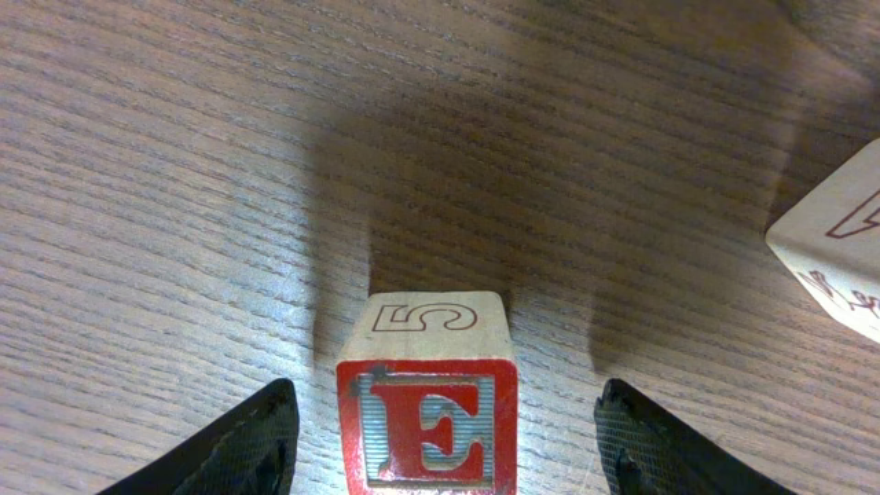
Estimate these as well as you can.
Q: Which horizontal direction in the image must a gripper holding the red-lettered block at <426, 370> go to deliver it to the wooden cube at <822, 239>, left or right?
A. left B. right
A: B. right
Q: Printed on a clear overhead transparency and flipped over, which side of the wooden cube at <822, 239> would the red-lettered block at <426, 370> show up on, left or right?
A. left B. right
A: B. right
